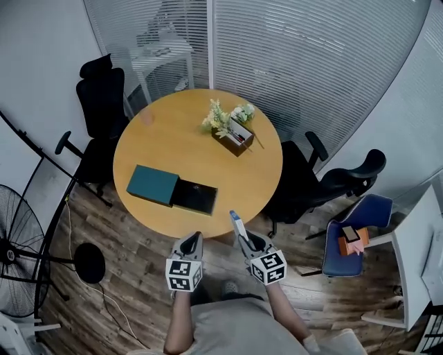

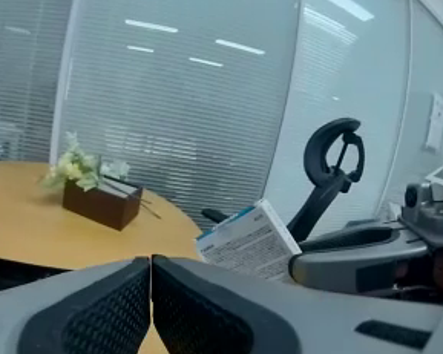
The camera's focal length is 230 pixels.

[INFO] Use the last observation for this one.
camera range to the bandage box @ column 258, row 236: 206 mm.
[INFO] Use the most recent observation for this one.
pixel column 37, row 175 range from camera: 677 mm.
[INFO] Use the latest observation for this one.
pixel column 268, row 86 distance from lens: 1141 mm.
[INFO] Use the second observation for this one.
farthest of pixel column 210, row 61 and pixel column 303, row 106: Pixel column 303, row 106.
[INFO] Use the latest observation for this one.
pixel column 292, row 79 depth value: 1168 mm.
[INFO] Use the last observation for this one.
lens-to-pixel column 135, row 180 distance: 1034 mm.
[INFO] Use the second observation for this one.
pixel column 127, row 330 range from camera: 86 mm.
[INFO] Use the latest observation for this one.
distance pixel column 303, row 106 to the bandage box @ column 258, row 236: 1182 mm.
